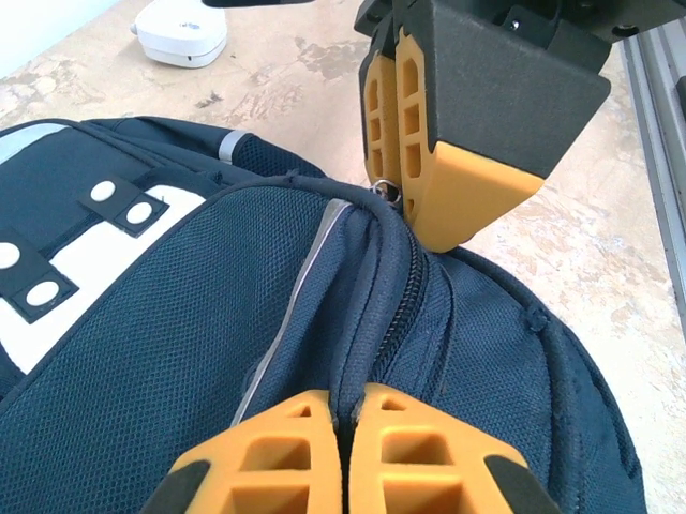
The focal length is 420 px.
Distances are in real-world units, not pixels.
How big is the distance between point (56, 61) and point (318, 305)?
593 mm

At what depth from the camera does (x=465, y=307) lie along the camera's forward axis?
0.376ft

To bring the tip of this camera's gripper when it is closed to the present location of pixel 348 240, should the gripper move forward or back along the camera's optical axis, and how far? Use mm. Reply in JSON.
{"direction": "forward", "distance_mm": 25}

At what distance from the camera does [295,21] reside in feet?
1.871

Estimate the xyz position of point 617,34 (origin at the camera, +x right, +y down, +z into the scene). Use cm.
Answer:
(8.0, -6.3, 11.8)

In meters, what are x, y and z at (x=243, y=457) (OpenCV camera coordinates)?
(-0.015, 0.032, 0.065)

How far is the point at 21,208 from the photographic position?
0.761ft

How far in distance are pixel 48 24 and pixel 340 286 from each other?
0.709m

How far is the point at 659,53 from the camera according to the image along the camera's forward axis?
0.498 m

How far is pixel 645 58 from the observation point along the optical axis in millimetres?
494

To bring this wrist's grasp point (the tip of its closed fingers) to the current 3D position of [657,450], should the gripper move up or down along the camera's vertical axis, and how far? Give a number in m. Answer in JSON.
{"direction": "down", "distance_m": 0.073}

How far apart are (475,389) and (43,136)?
0.992ft

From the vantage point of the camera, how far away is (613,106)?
1.409 feet

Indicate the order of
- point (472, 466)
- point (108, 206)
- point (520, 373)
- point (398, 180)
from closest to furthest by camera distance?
point (472, 466) → point (520, 373) → point (398, 180) → point (108, 206)

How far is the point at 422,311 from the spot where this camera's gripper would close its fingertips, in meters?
0.030

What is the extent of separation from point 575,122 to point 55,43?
2.386ft

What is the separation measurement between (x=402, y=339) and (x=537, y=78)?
0.078m

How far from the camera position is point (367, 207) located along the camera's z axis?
12.1 cm

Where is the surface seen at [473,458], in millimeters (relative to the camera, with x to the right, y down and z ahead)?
(20, 31, 62)

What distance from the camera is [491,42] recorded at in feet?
0.348

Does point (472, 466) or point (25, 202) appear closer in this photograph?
point (472, 466)

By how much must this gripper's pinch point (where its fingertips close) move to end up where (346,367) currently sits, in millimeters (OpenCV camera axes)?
(1, -11, -9)

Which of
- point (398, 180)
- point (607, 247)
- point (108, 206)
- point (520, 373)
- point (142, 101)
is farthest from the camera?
point (142, 101)

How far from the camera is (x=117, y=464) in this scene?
0.122 m

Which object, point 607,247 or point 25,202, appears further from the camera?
point 607,247

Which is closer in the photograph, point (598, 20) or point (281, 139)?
point (598, 20)

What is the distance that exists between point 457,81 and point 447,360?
71 mm
